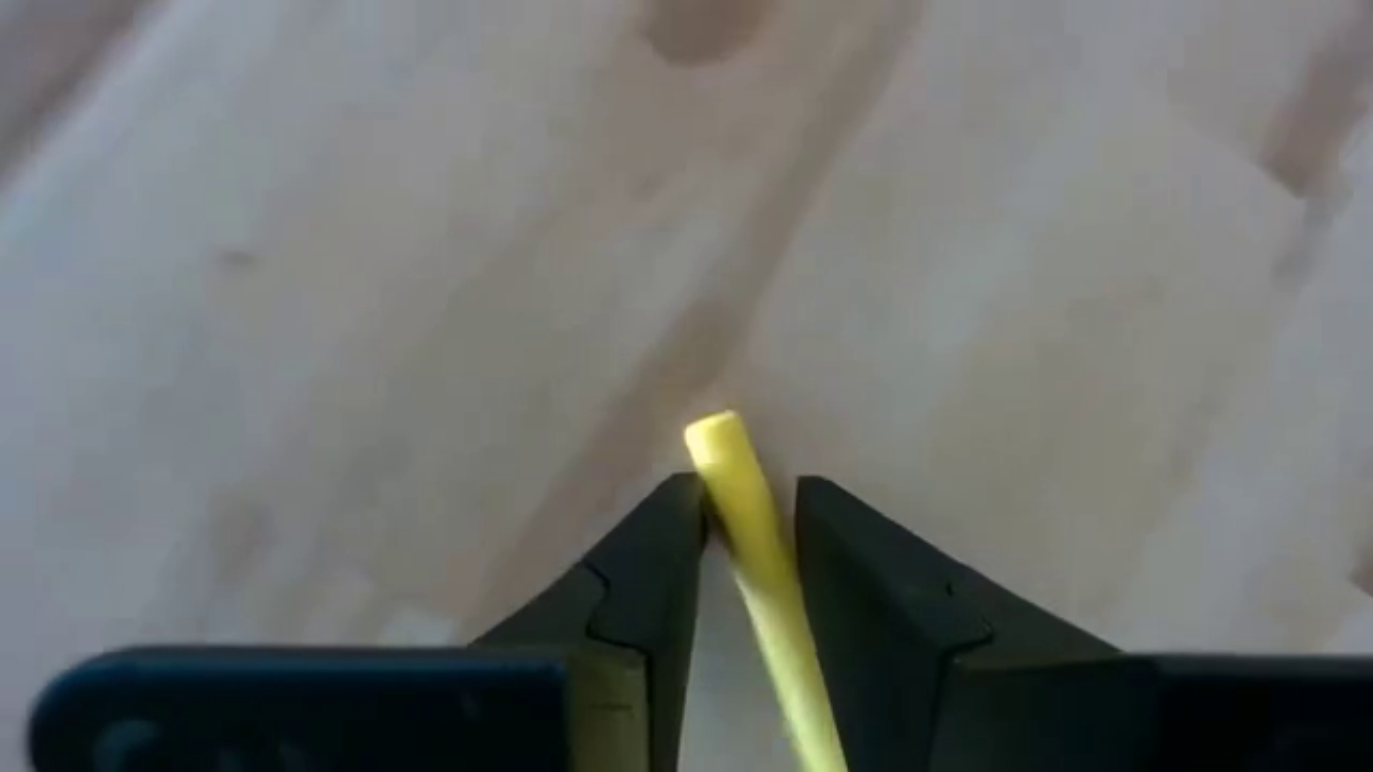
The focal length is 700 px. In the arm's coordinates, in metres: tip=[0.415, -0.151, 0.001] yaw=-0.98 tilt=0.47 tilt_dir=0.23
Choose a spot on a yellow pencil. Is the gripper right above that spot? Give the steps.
Yellow pencil: pixel (730, 462)
Spot straight below the gripper: (756, 513)
Offset right in the picture ≈ -0.007 m
Offset up in the picture ≈ 0.008 m
Picture right, in the arm's axes = (cos(yaw), sin(yaw)) = (cos(-0.98), sin(-0.98)) = (0.557, -0.830)
Picture up, in the arm's axes = (-sin(yaw), cos(yaw)) = (0.830, 0.557)
Move = offset right · picture right + offset up · picture up = -0.007 · (0.557, -0.830) + 0.008 · (0.830, 0.557) = (0.003, 0.010) m
New position = tip + move = (0.415, -0.151) + (0.003, 0.010) = (0.418, -0.141) m
Distance to move = √(0.003² + 0.010²) = 0.010 m
Lined up (within 0.02 m)? 0.010 < 0.02, so yes
